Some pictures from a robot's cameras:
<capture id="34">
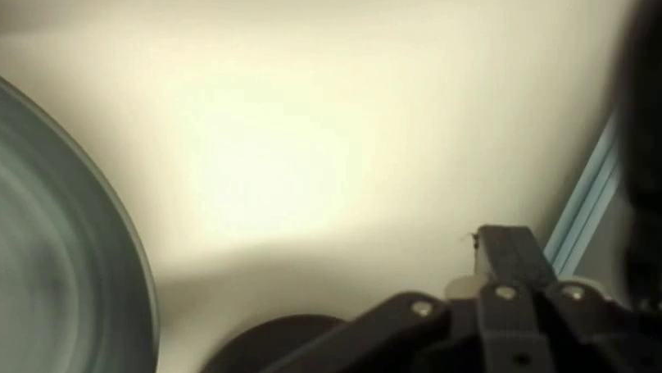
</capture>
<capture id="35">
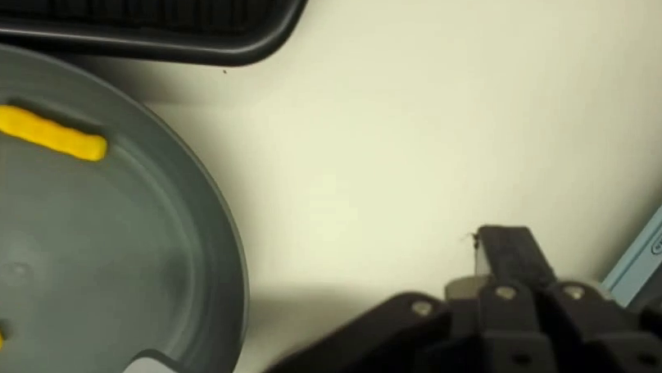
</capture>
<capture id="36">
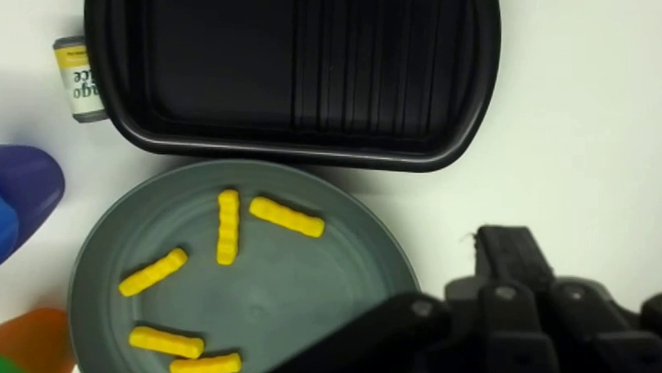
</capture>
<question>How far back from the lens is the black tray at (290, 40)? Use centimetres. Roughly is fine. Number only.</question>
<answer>41</answer>
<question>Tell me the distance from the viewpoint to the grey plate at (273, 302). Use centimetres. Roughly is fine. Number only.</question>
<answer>46</answer>
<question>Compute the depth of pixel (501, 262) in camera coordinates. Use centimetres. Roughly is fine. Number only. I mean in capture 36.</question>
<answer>14</answer>
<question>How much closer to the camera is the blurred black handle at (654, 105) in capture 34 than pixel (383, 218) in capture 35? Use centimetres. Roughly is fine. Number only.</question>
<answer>9</answer>
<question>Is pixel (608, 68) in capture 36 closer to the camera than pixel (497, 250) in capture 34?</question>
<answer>no</answer>
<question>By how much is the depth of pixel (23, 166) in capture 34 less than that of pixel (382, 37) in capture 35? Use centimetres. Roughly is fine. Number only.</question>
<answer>8</answer>
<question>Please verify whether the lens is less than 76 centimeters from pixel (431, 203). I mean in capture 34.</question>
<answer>yes</answer>
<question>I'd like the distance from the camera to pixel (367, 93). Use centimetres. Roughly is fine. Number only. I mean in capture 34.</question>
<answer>28</answer>
